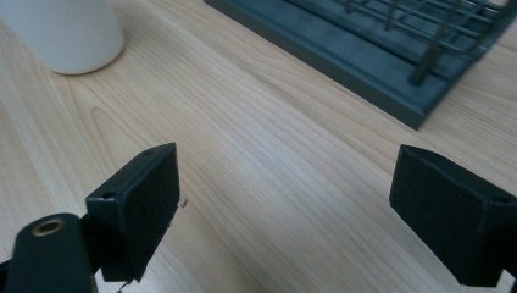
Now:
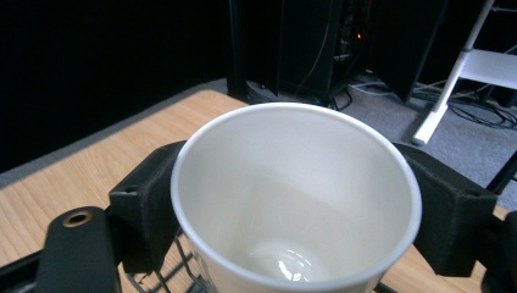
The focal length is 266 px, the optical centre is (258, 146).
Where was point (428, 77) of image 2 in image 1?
out of view
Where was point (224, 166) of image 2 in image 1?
out of view
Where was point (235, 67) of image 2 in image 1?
out of view
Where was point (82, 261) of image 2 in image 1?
on the gripper
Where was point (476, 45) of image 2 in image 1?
out of view
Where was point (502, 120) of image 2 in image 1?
out of view
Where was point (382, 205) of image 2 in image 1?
out of view
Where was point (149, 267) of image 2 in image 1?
on the gripper
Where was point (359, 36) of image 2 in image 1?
out of view
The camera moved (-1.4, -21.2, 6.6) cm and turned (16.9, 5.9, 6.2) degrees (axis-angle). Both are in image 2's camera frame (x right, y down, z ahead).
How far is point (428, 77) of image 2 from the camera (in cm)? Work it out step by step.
Match in image 1: out of view, so can't triangulate
Depth ≈ 177.3 cm
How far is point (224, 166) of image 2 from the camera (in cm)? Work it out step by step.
Match in image 1: out of view, so can't triangulate
Depth ≈ 10.6 cm
